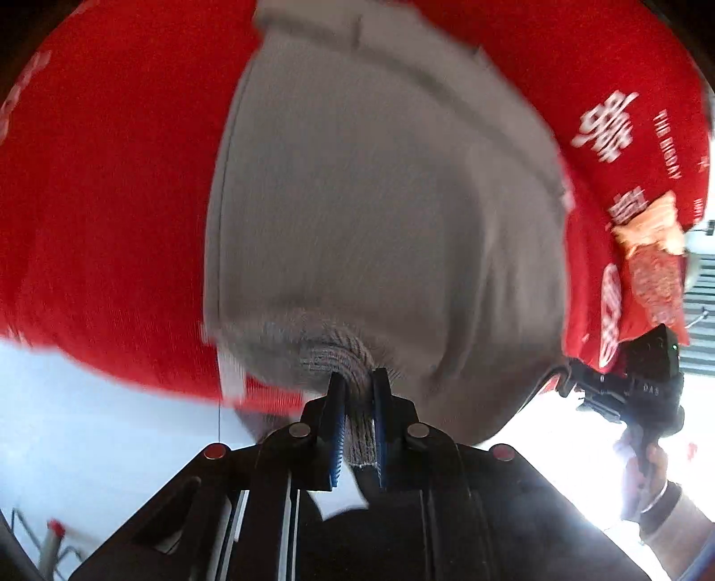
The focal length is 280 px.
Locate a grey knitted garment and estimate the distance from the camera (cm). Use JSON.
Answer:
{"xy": [380, 215], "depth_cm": 16.8}

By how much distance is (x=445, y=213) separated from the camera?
186mm

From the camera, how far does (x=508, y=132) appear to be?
240 millimetres

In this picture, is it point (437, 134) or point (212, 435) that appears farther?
point (212, 435)

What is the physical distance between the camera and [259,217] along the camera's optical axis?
0.474 ft

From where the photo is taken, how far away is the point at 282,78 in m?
0.15

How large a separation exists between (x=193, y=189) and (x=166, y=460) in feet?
2.38

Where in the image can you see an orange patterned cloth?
(653, 250)

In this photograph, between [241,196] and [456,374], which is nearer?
[241,196]

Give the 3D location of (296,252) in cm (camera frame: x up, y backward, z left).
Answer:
(2.9, -15.2, 3.6)

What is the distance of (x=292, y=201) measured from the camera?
0.494 feet

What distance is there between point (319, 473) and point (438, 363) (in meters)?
0.15

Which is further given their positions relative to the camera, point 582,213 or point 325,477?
point 582,213

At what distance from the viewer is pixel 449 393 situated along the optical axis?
0.20m

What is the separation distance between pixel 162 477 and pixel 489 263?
85.7 centimetres

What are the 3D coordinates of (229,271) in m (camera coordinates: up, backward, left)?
(0.018, -0.141, 0.072)

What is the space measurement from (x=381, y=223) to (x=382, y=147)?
0.06 meters

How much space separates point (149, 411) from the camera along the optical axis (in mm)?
501

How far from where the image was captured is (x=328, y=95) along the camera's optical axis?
15.8 centimetres
